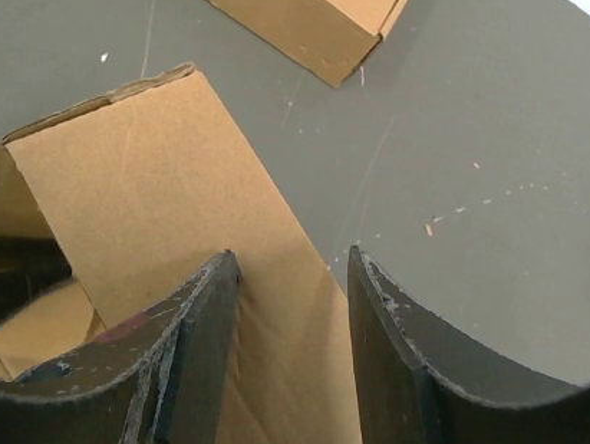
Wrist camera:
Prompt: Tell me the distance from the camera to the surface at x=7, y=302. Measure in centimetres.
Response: Maybe 18.3 centimeters.

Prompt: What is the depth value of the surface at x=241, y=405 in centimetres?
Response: It's roughly 15.1 centimeters from the lens.

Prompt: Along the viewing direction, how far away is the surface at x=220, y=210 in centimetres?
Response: Depth: 15.4 centimeters.

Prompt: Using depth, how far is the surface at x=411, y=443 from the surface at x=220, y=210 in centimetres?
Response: About 9.5 centimeters, straight-line.

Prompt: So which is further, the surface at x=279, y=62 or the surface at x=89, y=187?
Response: I think the surface at x=279, y=62.

